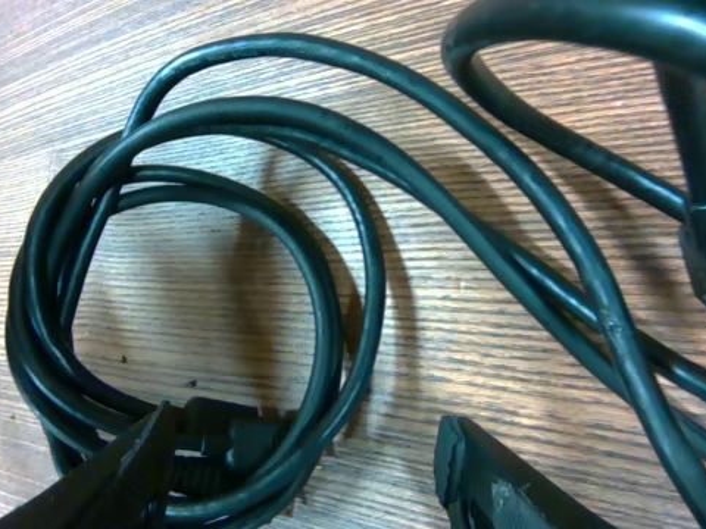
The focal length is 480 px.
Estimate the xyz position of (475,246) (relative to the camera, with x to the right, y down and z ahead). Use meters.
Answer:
(0.030, -0.004, 0.119)

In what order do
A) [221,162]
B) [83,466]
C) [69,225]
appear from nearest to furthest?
[83,466]
[69,225]
[221,162]

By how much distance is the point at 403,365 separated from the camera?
0.14m

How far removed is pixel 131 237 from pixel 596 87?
6.50 inches

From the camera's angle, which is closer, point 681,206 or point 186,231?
point 681,206

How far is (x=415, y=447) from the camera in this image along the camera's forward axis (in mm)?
131

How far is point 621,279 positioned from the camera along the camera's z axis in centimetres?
11.7

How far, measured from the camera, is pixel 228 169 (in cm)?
16.9

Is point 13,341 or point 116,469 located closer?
point 116,469

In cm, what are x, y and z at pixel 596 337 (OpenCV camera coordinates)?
(5.7, 1.7, 11.7)

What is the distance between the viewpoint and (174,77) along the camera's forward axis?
0.12 m

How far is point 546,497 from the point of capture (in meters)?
0.07

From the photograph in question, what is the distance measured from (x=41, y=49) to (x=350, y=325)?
220mm

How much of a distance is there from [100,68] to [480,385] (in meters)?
0.21

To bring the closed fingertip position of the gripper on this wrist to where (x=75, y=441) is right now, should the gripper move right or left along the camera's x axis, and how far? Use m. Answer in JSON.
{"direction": "left", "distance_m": 0.065}

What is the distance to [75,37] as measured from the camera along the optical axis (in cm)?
21.7

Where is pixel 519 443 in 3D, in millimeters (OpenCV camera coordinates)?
(41, 44, 122)

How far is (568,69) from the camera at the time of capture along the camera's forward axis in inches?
5.03

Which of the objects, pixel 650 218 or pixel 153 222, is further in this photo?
pixel 153 222

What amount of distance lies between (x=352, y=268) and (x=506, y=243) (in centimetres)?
4.5

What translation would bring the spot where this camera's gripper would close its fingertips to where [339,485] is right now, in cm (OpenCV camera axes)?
(0.4, 3.0, 4.4)

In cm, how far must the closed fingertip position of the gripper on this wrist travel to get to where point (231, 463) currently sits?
4.3

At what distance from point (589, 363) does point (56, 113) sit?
241 millimetres

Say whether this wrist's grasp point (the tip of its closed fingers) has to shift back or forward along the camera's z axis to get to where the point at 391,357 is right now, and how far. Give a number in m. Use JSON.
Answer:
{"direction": "forward", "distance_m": 0.042}

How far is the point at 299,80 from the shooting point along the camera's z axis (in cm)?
16.1

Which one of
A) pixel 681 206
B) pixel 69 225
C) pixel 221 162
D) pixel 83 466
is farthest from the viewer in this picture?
pixel 221 162

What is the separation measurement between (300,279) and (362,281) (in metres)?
0.02
